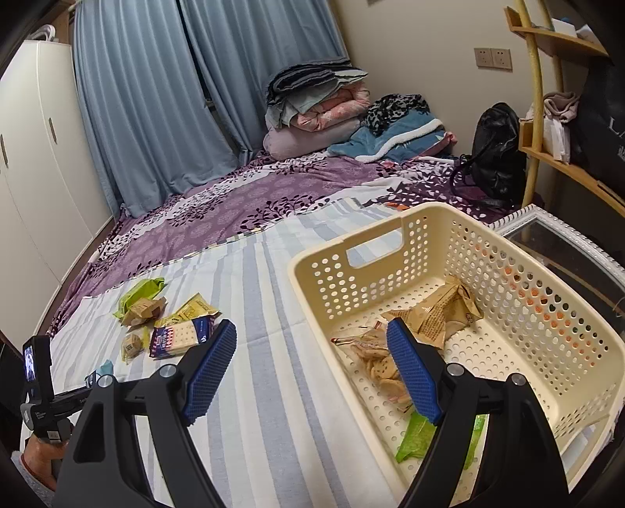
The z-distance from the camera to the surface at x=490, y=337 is 198 millimetres.
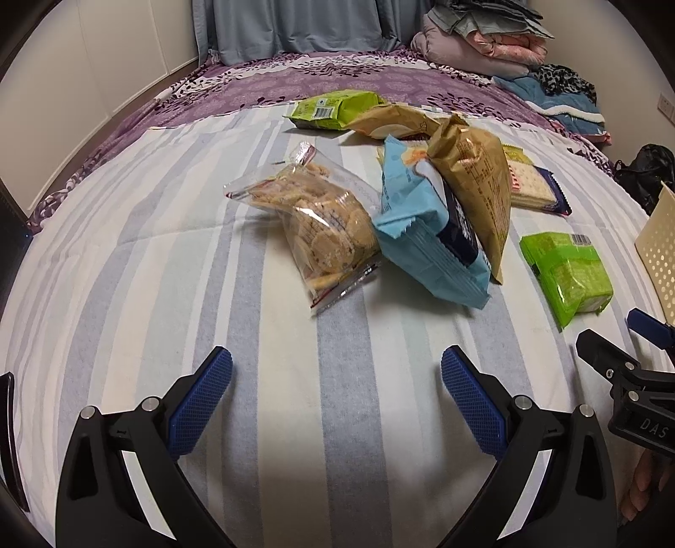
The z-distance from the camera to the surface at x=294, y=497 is 84 millimetres.
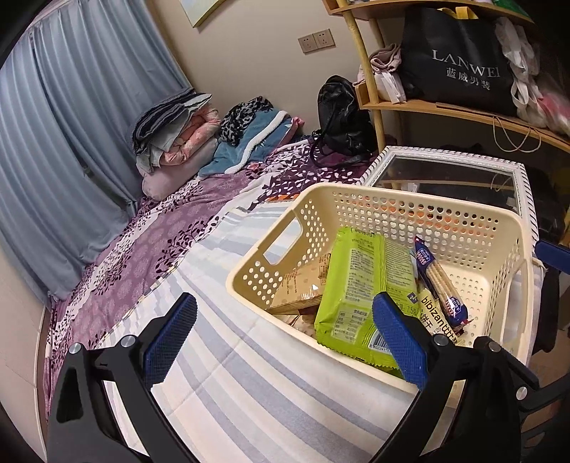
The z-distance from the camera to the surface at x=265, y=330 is 279 millimetres.
